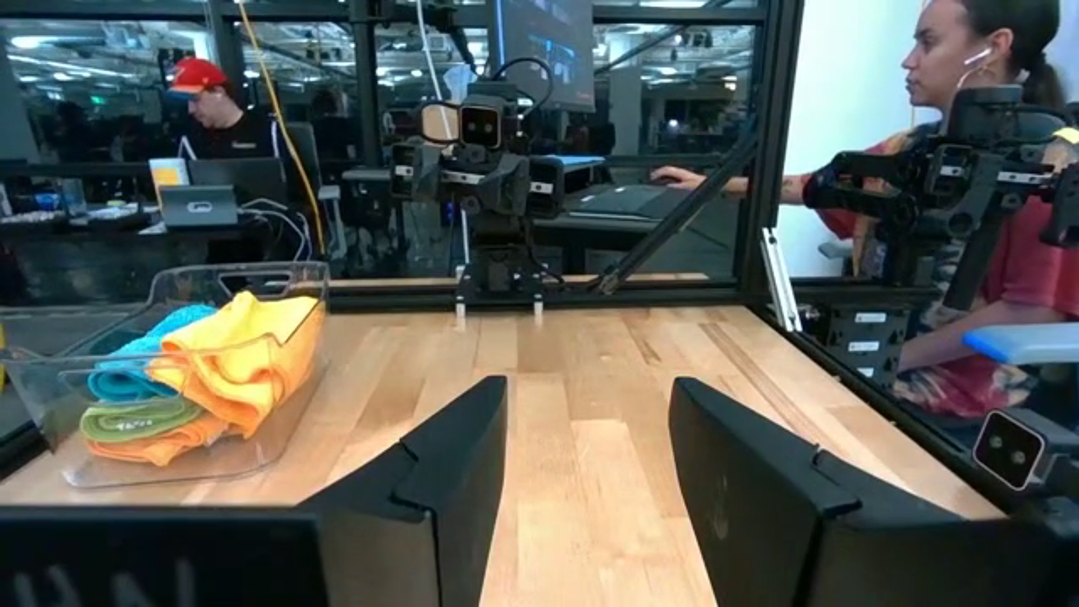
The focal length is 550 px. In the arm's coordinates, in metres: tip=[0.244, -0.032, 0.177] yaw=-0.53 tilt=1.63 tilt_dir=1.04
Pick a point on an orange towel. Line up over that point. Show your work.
Orange towel: at (253, 343)
Going straight down, the gripper lands: below the image
Gap right in the image ≈ -0.223 m
Gap up in the image ≈ 0.275 m
Image right, in the arm's axes = (cos(yaw), sin(yaw)) = (cos(-0.53), sin(-0.53)) = (0.863, -0.506)
Image up, in the arm's axes = (-sin(yaw), cos(yaw)) = (0.506, 0.863)
Move = gap right × image right + gap up × image up = -0.223 × (0.863, -0.506) + 0.275 × (0.506, 0.863) = (-0.053, 0.350) m
New position = tip + move = (0.244, -0.032) + (-0.053, 0.350) = (0.191, 0.318) m
Length of the move = √((-0.053)² + 0.350²) = 0.354 m
Lined up before the move (within 0.02 m)? 0.354 ≥ 0.02, so no
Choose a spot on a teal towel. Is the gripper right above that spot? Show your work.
Teal towel: at (122, 386)
Going straight down, the gripper lands: below the image
Gap right in the image ≈ -0.315 m
Gap up in the image ≈ 0.259 m
Image right, in the arm's axes = (cos(yaw), sin(yaw)) = (cos(-0.53), sin(-0.53)) = (0.863, -0.506)
Image up, in the arm's axes = (-sin(yaw), cos(yaw)) = (0.506, 0.863)
Move = gap right × image right + gap up × image up = -0.315 × (0.863, -0.506) + 0.259 × (0.506, 0.863) = (-0.141, 0.383) m
New position = tip + move = (0.244, -0.032) + (-0.141, 0.383) = (0.103, 0.351) m
Length of the move = √((-0.141)² + 0.383²) = 0.408 m
Lined up (within 0.02 m)? 0.408 ≥ 0.02, so no
